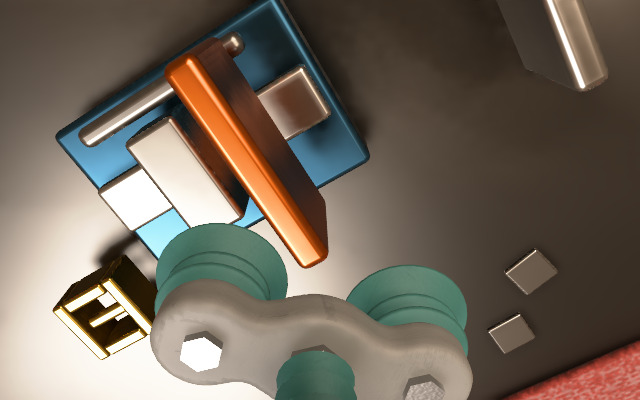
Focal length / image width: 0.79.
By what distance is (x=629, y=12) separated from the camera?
27.2 centimetres

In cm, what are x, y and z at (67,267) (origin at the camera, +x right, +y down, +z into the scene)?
(-16.3, 4.4, 33.0)

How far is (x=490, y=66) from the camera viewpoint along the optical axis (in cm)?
28.3

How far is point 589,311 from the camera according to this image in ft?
1.151

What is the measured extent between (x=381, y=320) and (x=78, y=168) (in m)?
0.248

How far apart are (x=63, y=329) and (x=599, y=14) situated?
383 millimetres

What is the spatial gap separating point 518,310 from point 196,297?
30.0 cm

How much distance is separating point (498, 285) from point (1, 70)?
32.6 centimetres

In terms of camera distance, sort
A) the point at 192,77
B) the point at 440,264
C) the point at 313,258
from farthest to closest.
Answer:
1. the point at 440,264
2. the point at 313,258
3. the point at 192,77

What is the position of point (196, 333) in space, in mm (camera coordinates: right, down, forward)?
(-25, 27, 104)

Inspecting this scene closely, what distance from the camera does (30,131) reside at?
0.293 meters

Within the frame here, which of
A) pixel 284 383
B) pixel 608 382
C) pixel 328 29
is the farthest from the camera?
pixel 608 382

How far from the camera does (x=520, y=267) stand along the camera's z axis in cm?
33.1

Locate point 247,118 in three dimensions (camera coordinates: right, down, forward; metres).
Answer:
(-0.028, -0.031, 0.194)

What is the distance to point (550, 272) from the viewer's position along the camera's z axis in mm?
333

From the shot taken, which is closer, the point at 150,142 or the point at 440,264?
the point at 150,142

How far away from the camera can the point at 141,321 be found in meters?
0.297

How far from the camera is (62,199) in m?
0.311

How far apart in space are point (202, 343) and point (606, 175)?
0.952 feet

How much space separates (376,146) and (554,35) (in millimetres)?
123

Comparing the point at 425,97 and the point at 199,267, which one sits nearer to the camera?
the point at 199,267

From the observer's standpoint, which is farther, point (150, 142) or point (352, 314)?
point (150, 142)

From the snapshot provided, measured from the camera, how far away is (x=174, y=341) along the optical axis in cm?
10.5
